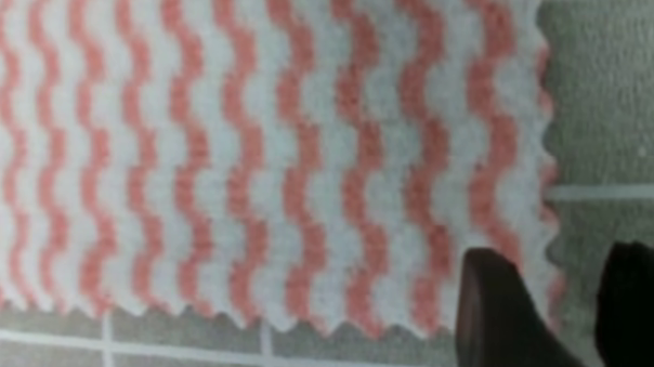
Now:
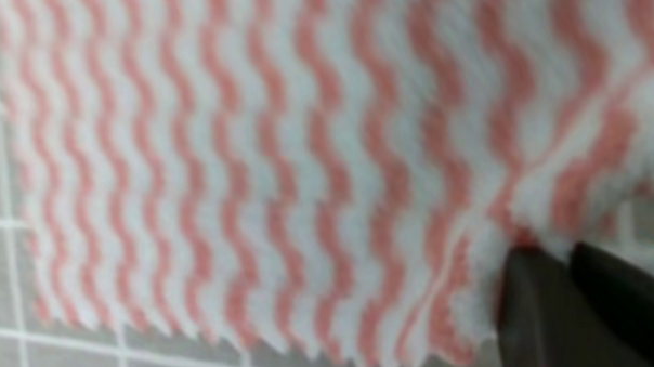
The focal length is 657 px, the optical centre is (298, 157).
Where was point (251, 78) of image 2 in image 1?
[116, 45]
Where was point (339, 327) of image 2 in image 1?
[197, 293]
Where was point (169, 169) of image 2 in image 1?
[34, 140]
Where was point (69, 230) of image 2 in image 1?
out of view
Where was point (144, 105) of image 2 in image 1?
[10, 75]
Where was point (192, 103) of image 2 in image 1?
[57, 72]
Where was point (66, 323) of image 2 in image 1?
out of view
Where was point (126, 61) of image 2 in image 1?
out of view
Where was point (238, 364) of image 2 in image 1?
[100, 339]
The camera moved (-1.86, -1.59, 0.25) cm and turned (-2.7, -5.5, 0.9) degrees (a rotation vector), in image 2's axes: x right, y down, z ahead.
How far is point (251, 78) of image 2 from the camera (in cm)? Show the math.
In image 1: (116, 45)
Lens distortion: small
With the camera's turn undone = (116, 45) rotated by (2.7, 5.5, -0.9) degrees = (179, 18)
Parallax in x = 179 − 251 = -72 px
Pixels from centre = 179 − 298 = -119 px
Depth = (focal length × move right − pixels from centre × move ahead) / parallax = (657 × (-1.86) − (-119) × 0.25) / (-72) = (-1222.02 − (-29.75)) / (-72) = -1192.27 / (-72) = 16.6 cm
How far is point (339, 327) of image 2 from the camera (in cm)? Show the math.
In image 1: (197, 293)
Lens distortion: small
With the camera's turn undone = (197, 293) rotated by (2.7, 5.5, -0.9) degrees = (263, 261)
Parallax in x = 263 − 339 = -76 px
Pixels from centre = 263 − 298 = -35 px
Depth = (focal length × move right − pixels from centre × move ahead) / parallax = (657 × (-1.86) − (-35) × 0.25) / (-76) = (-1222.02 − (-8.75)) / (-76) = -1213.27 / (-76) = 16.0 cm
